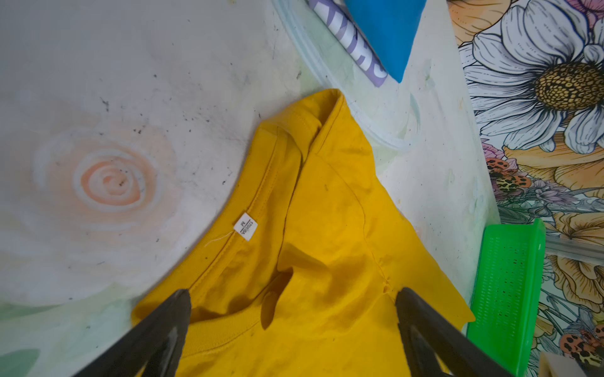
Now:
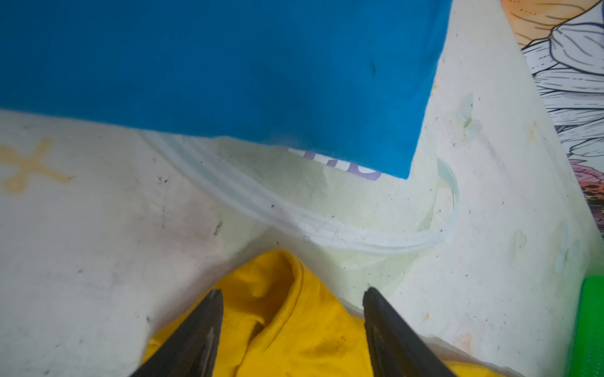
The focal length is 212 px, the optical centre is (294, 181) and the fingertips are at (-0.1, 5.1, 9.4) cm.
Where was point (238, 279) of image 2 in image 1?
[304, 104]
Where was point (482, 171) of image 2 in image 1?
[433, 115]
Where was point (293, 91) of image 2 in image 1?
out of view
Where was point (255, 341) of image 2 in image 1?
[316, 140]
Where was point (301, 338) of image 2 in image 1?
[342, 136]
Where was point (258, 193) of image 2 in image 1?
[320, 64]
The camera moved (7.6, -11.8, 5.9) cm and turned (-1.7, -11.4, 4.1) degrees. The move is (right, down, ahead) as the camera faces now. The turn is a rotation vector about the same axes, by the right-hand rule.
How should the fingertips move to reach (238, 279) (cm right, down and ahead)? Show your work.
Same point in image 1: (304, 104)
Lens distortion: small
Without the rotation = (304, 104) rotated by (1.7, 11.4, -4.1) degrees = (342, 92)
Shift in y = 92 - 279 = -187 px
Pixels from centre = 92 - 181 = -89 px
Depth = (focal length * move down - pixels from centre * move ahead) / shift = (212 * (-11.8) - (-89) * 5.9) / (-187) = (-2501.6 - (-525.1)) / (-187) = -1976.5 / (-187) = 10.6 cm
Right of the camera ~ -2.8 cm
Down from the camera ~ 4.6 cm
From the fingertips = (right, down, depth) - fingertips = (-2.8, 4.6, 10.6) - (-0.1, 5.1, 9.4) = (-2.7, -0.5, 1.2) cm
Would the fingertips close on that exact spot? maybe
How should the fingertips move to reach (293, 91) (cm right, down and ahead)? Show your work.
Same point in image 1: out of view, so can't triangulate
Depth by eye ~ 8.4 cm
Right of the camera ~ 0.0 cm
Down from the camera ~ -3.3 cm
From the fingertips = (right, down, depth) - fingertips = (0.0, -3.3, 8.4) - (-0.1, 5.1, 9.4) = (0.1, -8.4, -1.0) cm
Would the fingertips close on that exact spot? no
